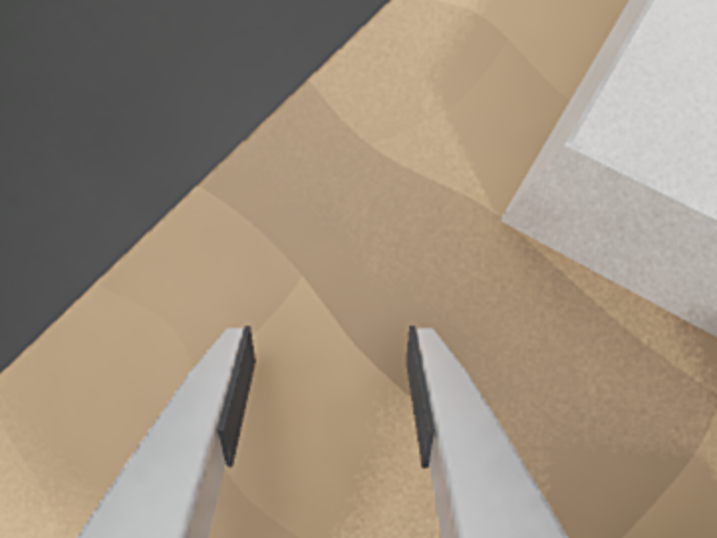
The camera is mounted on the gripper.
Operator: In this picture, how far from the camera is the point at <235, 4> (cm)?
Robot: 115.0cm
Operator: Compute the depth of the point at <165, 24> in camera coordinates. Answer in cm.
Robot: 114.4cm
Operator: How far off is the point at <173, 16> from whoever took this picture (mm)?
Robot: 1148mm
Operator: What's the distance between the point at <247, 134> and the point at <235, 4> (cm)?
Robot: 36.1cm
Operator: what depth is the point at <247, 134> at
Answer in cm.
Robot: 107.3cm
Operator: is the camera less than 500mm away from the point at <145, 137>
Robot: no
